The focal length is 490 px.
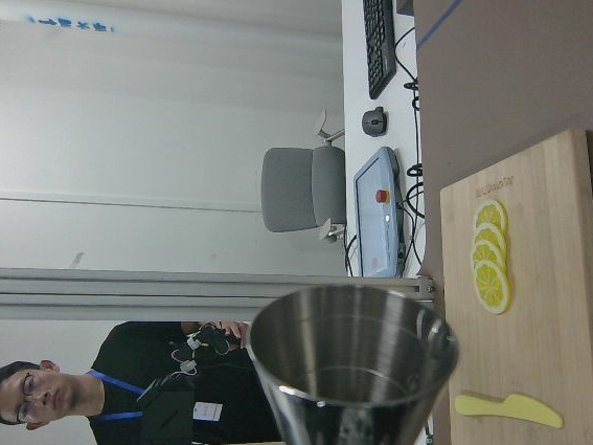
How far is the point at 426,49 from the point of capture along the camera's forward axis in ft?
2.459

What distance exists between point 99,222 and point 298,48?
1.379 m

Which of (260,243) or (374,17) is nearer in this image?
(374,17)

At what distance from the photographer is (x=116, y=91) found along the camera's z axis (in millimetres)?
2606

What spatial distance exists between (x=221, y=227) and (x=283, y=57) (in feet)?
3.459

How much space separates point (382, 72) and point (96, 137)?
186.2cm

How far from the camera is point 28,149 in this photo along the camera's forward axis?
248.0 cm

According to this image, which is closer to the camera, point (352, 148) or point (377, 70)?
point (377, 70)

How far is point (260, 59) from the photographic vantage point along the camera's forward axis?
9.154ft

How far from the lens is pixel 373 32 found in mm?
1230

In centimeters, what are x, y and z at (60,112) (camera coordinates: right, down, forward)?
(-121.6, -56.6, 253.3)

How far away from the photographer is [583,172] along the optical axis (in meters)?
0.424

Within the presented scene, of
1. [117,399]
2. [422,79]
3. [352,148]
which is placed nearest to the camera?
[422,79]

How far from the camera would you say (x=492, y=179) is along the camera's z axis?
1.774 feet

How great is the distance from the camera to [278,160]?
2400 millimetres

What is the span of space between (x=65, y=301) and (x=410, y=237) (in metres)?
0.670

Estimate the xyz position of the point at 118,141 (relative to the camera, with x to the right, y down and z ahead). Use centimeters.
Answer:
(-93.0, -42.2, 257.1)

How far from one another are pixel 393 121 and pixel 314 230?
5.346 ft

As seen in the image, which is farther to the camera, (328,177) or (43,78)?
(43,78)

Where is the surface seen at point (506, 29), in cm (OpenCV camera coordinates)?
(24.1, -22.0, 55.4)

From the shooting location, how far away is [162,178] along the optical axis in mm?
2592

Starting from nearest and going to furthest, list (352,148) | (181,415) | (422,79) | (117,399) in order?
(422,79) → (181,415) → (352,148) → (117,399)

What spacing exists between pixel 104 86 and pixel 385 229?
2076mm
